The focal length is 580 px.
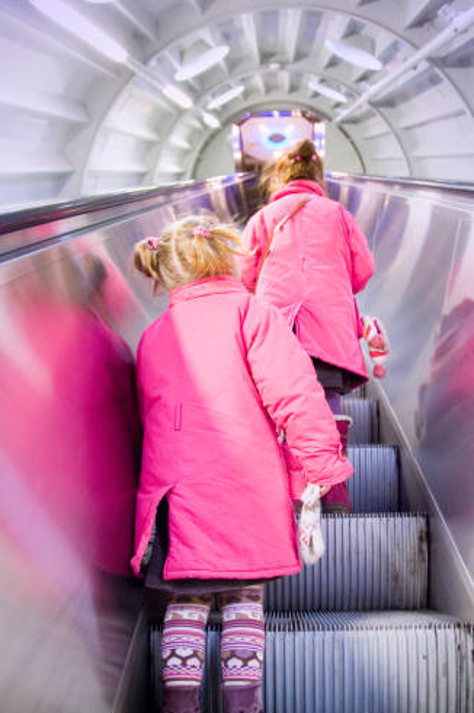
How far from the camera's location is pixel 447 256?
2.50 m

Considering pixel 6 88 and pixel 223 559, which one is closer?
pixel 223 559

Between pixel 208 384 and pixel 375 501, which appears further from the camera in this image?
pixel 375 501

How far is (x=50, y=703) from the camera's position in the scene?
1065 mm

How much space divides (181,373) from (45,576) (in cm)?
69

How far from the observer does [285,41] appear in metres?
10.5

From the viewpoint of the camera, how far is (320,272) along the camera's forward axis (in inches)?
97.6

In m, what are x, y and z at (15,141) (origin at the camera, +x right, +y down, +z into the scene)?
(-2.45, -2.37, 6.50)

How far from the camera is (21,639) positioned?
1.00 meters

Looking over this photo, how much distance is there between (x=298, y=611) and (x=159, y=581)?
2.35ft

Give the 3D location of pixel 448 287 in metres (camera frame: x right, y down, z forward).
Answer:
(0.87, -0.29, 2.40)

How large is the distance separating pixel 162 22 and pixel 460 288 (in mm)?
6887

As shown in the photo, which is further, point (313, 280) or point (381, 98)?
point (381, 98)

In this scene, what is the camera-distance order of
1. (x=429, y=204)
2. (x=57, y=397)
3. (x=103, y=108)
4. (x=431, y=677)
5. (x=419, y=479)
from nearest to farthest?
(x=57, y=397) → (x=431, y=677) → (x=419, y=479) → (x=429, y=204) → (x=103, y=108)

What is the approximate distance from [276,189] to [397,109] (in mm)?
8838

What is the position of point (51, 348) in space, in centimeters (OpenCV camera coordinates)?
(-43, -2, 138)

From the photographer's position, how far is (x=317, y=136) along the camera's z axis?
14.5 m

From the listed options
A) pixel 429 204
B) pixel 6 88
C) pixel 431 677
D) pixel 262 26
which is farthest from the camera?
pixel 262 26

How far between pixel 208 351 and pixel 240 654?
0.81 metres

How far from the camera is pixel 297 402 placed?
5.22ft

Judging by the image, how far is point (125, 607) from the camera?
1540 mm

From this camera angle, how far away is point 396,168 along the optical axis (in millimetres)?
13609

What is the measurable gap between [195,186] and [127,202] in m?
2.56
